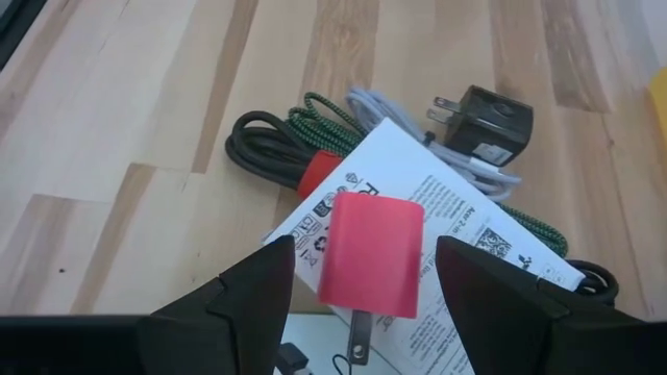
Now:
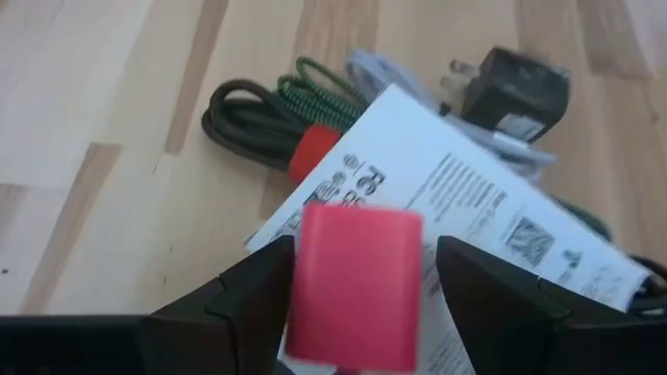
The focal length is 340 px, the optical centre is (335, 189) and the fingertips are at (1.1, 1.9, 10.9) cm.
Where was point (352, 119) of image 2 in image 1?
[352, 145]
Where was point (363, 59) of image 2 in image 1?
[361, 95]
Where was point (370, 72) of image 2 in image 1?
[367, 106]
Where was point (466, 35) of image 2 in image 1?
[449, 72]
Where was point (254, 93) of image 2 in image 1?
[269, 123]
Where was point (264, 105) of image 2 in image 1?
[277, 133]
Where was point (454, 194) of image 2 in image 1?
[434, 207]
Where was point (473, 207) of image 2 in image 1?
[449, 218]
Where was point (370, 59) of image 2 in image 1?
[367, 95]
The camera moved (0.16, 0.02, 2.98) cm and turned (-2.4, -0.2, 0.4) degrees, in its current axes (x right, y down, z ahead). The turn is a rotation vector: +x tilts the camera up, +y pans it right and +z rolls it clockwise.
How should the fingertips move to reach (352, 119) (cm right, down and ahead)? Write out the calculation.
Same point in image 1: (352, 145)
Lens distortion: small
Corrected for the turn = (352, 145) rotated by (2.4, 0.2, -0.4) degrees = (353, 130)
Disparity in y = 130 - 119 = 11 px
Pixels from centre = 130 - 189 = -59 px
Depth = (focal length * move down - pixels from centre * move ahead) / disparity = (340 * 0.02 - (-59) * 2.98) / 11 = (6.8 - (-175.82)) / 11 = 182.62 / 11 = 16.6 cm
Right of the camera = (x - centre x) * depth / focal length = (352 - 335) * 16.6 / 340 = 0.8 cm
Down from the camera = (y - centre y) * depth / focal length = (119 - 189) * 16.6 / 340 = -3.4 cm
From the fingertips = (right, down, depth) - fingertips = (0.8, -3.4, 16.6) - (1.1, 1.9, 10.9) = (-0.3, -5.3, 5.7) cm
Between the fingers? no
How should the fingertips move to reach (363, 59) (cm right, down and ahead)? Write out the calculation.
Same point in image 1: (361, 95)
Lens distortion: small
Corrected for the turn = (361, 95) rotated by (2.4, 0.2, -0.4) degrees = (362, 79)
Disparity in y = 79 - 59 = 20 px
Pixels from centre = 79 - 189 = -110 px
Depth = (focal length * move down - pixels from centre * move ahead) / disparity = (340 * 0.02 - (-110) * 2.98) / 20 = (6.8 - (-327.8)) / 20 = 334.6 / 20 = 16.7 cm
Right of the camera = (x - centre x) * depth / focal length = (363 - 335) * 16.7 / 340 = 1.4 cm
Down from the camera = (y - centre y) * depth / focal length = (59 - 189) * 16.7 / 340 = -6.4 cm
From the fingertips = (right, down, depth) - fingertips = (1.4, -6.4, 16.7) - (1.1, 1.9, 10.9) = (0.3, -8.3, 5.8) cm
Between the fingers? no
